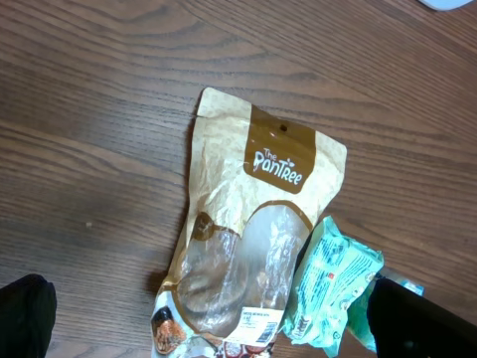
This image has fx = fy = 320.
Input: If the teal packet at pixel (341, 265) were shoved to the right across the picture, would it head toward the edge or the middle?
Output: the edge
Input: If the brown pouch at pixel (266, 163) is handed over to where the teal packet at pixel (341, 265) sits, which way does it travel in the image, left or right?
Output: right
